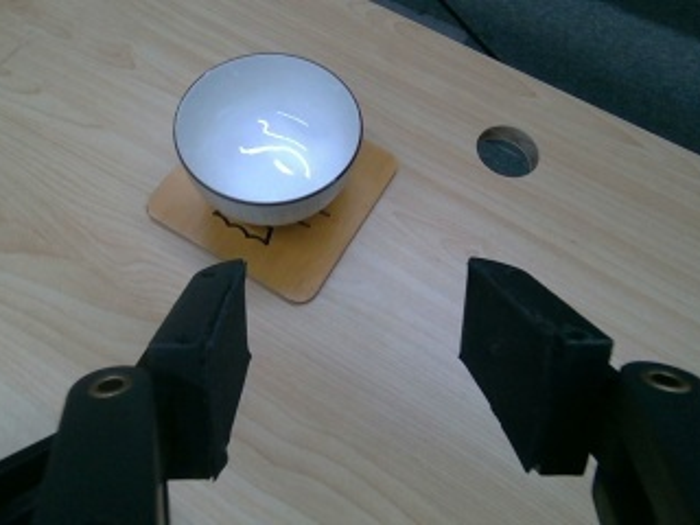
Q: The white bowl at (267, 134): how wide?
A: I'd put it at 110 mm.
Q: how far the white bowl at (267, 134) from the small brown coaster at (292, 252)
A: 82 mm or so.
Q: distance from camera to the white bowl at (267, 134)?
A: The depth is 294 mm.
